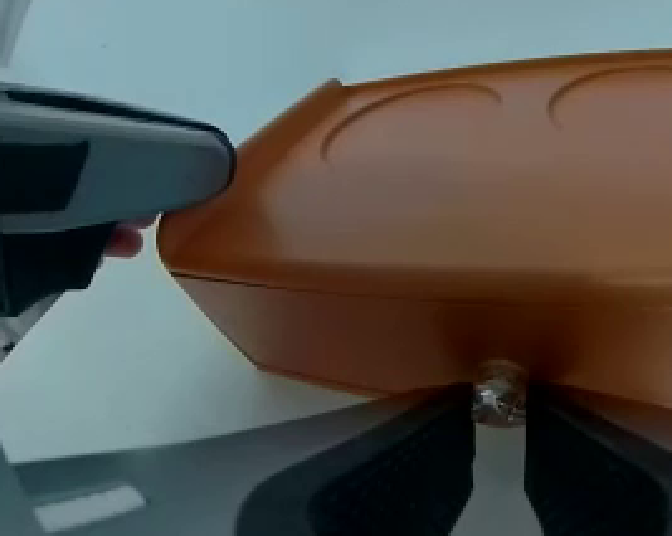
Q1. Between the surface at (x=600, y=293) and the surface at (x=668, y=81), how far is it?
A1. 9.6cm

Q2. Is the surface at (x=268, y=441) located more distant from the camera compared to the surface at (x=421, y=308)? Write 1 for yes and 0 for no.
A2. 0

Q3. Find the box. Give the pixel, then the depth in cm.
A3. (x=585, y=195), 8.9cm

